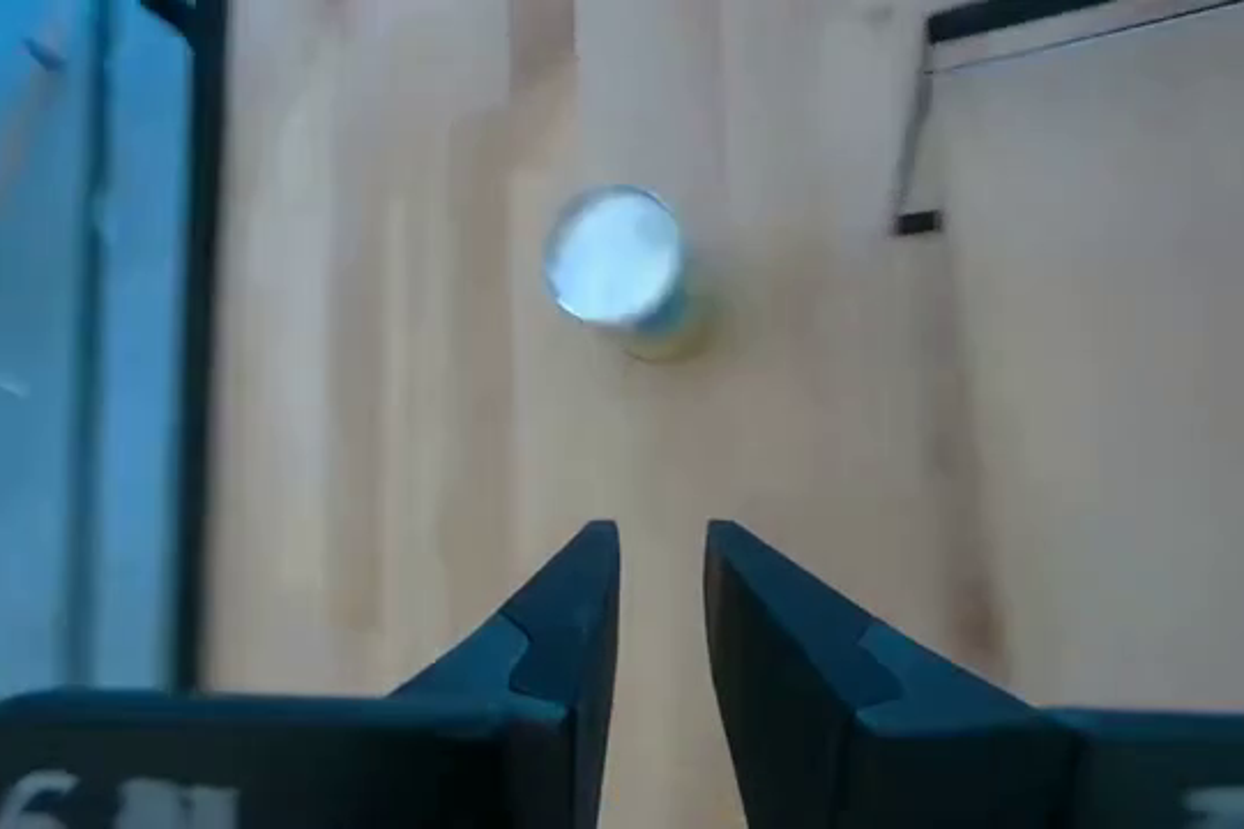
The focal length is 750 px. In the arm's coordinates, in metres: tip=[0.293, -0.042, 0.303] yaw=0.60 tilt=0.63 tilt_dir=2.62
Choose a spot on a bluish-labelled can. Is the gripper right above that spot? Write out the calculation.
Bluish-labelled can: pixel (620, 286)
Going straight down, the gripper lands at: (786, 574)
Offset right in the picture ~ -0.062 m
Offset up in the picture ~ 0.132 m
Picture right, in the arm's axes = (cos(yaw), sin(yaw)) = (cos(0.60), sin(0.60)) = (0.825, 0.565)
Picture up, in the arm's axes = (-sin(yaw), cos(yaw)) = (-0.565, 0.825)
Move = offset right * picture right + offset up * picture up = -0.062 * (0.825, 0.565) + 0.132 * (-0.565, 0.825) = (-0.126, 0.074) m
Goal = tip + move = (0.293, -0.042) + (-0.126, 0.074) = (0.167, 0.032) m
Distance to move = sqrt((-0.126)**2 + 0.074**2) = 0.146 m
Lined up (within 0.02 m)? 0.146 >= 0.02, so no
